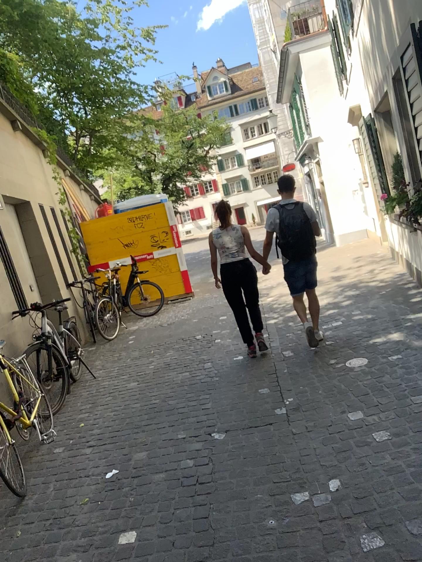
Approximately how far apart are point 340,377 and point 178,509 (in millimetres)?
1864

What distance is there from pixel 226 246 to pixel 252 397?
1.62 meters

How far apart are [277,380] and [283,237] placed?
136 centimetres

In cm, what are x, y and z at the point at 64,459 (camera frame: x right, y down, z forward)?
(-109, 133, 348)

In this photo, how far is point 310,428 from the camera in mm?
3152

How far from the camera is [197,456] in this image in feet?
10.1

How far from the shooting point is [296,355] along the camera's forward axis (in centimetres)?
468

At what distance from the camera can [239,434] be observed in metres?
3.29

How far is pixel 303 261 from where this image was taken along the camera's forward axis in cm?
469

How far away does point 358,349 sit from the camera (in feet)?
14.3

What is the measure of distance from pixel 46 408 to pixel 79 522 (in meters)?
2.10

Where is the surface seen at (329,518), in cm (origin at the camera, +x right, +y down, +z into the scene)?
(56, 113, 223)

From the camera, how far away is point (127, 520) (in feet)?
8.27

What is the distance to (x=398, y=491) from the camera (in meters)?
2.27

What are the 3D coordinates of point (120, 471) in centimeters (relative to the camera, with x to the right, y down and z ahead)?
(-59, 126, 308)

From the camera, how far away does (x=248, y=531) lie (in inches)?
88.5
